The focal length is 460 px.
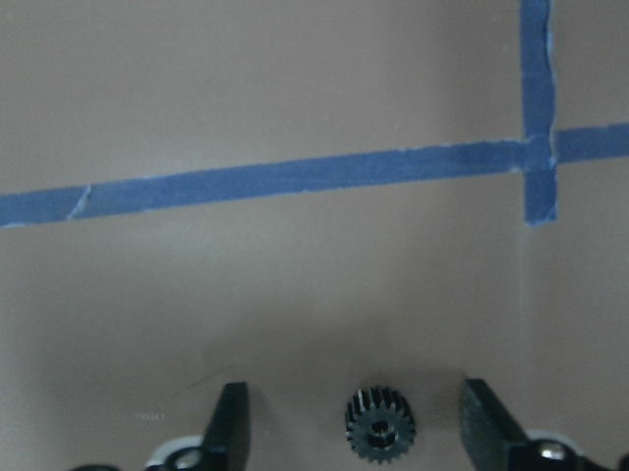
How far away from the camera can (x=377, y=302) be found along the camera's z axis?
0.474ft

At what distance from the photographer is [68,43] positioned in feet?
0.43

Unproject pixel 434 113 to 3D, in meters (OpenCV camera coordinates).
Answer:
(0.035, -0.037, 0.134)

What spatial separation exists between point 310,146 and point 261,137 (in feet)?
0.05

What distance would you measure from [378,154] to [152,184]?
0.07 m

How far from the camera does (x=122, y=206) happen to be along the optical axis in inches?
5.49

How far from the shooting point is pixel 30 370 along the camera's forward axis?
149mm

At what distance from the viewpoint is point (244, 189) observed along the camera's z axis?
5.45 inches

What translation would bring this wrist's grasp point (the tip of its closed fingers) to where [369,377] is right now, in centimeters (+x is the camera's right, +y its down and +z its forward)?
(0.4, -1.2, -1.2)

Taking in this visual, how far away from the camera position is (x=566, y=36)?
0.429 feet

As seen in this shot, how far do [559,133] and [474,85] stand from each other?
0.097ft

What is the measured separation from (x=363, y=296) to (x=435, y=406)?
0.04 metres

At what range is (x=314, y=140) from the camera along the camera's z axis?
0.446 ft

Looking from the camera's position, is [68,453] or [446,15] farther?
[68,453]

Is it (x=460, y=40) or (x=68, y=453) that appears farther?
(x=68, y=453)

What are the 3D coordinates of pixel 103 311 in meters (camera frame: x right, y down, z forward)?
(-0.068, 0.024, 0.145)

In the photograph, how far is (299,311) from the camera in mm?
145

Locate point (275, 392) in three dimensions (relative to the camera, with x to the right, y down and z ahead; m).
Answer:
(-0.014, 0.051, 0.150)

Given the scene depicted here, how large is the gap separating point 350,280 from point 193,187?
0.06 m

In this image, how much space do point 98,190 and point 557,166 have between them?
5.47 inches

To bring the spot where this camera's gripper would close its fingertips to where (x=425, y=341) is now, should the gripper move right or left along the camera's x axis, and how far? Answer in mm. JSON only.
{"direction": "right", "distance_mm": 22}

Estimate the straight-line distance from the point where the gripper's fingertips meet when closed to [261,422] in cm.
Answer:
3.2

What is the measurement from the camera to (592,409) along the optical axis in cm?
15.0

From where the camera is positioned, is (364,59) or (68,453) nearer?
(364,59)
